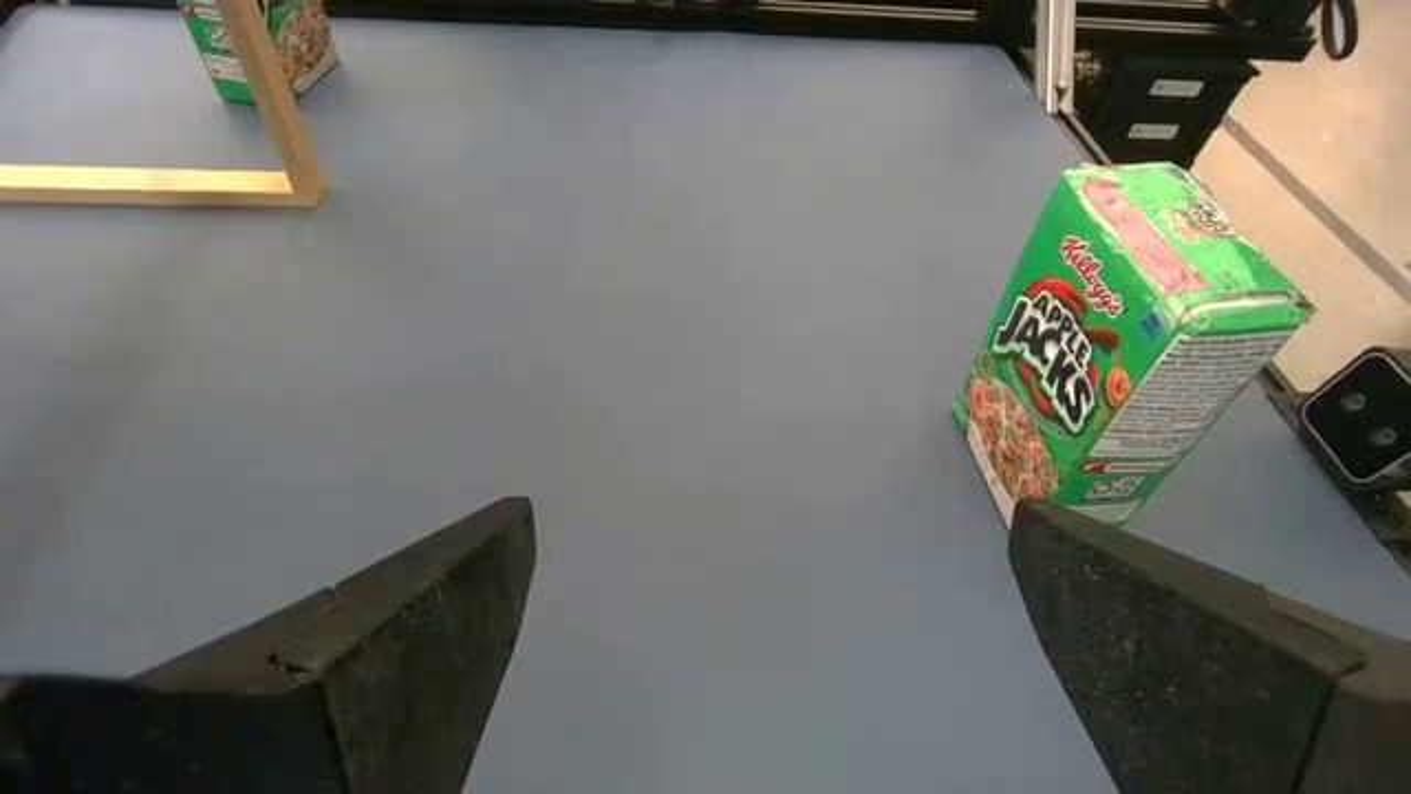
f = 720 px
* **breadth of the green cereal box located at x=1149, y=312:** 79 millimetres.
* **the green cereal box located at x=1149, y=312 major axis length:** 126 millimetres.
